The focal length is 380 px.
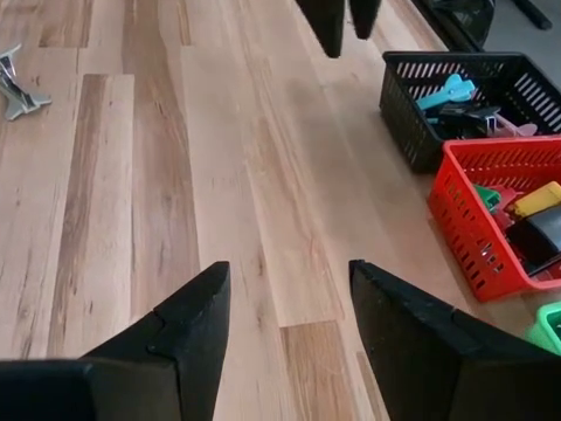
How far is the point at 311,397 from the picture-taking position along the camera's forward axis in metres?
0.214

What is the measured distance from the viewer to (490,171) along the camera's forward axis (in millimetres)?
304

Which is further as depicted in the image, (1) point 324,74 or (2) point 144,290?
(1) point 324,74

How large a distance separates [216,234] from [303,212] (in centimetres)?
6.8

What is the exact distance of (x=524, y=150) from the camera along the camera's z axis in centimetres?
29.5

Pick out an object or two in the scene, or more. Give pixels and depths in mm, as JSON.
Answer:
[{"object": "dark stapler", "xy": [556, 228], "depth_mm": 239}]

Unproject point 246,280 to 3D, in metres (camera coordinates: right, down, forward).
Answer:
(-0.023, 0.045, 0.248)

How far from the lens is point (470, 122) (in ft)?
1.055

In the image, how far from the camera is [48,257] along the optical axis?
9.13 inches

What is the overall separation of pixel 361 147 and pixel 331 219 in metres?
0.087

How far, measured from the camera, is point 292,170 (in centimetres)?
31.0

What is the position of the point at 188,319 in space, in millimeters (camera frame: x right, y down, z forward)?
(-17, 20, 70)

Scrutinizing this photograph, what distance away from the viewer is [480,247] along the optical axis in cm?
25.2

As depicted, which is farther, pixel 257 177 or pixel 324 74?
pixel 324 74

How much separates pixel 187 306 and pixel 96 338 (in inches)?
6.68

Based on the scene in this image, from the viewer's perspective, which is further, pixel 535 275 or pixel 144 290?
pixel 535 275

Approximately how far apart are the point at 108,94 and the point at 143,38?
0.092 metres

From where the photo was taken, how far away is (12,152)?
0.271 metres
